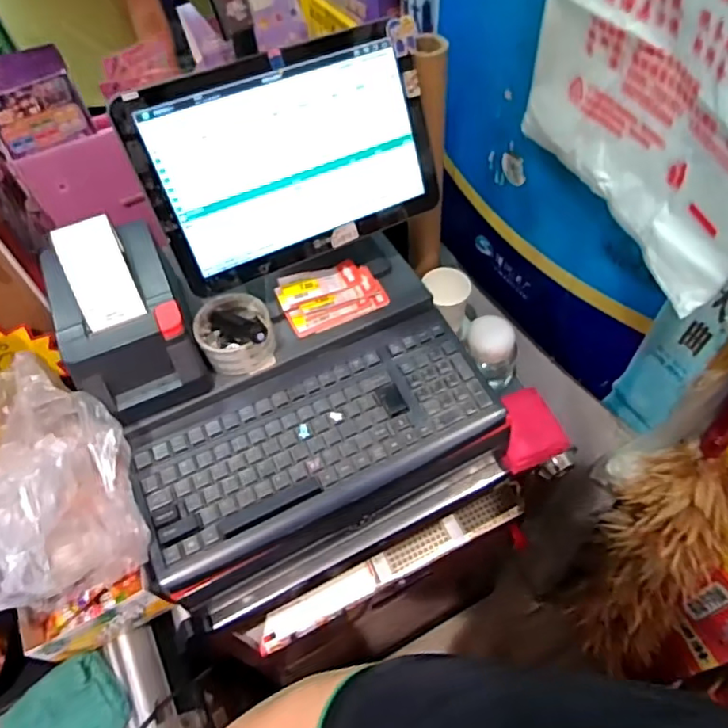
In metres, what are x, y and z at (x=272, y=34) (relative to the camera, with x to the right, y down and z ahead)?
(-0.128, -0.466, 0.772)

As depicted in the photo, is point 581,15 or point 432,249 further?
point 432,249

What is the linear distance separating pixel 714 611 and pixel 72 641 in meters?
0.84

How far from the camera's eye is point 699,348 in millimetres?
568

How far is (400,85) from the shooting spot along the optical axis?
1.857ft

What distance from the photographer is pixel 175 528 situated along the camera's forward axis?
0.56 metres

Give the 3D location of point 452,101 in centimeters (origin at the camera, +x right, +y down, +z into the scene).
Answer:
(12.0, -35.3, 73.0)

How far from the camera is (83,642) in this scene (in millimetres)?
610

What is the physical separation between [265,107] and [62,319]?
0.29m

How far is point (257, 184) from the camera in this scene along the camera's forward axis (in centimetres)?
56.9

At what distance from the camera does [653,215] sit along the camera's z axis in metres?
0.47

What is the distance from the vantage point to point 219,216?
0.56 metres

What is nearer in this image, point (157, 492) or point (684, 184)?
point (684, 184)

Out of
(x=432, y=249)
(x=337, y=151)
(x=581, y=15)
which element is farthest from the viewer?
(x=432, y=249)

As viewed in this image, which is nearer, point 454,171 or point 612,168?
point 612,168

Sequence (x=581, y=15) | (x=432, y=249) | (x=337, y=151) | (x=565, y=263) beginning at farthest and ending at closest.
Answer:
(x=432, y=249), (x=565, y=263), (x=337, y=151), (x=581, y=15)

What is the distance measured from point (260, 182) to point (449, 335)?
271 millimetres

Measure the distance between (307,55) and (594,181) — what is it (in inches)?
11.98

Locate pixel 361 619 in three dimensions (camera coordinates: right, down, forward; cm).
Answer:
(-0.2, 58.5, 133.5)

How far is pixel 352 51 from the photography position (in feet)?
1.77

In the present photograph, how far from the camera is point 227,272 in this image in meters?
0.58

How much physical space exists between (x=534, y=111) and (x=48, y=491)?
0.60 m

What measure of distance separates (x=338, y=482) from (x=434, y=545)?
0.35m
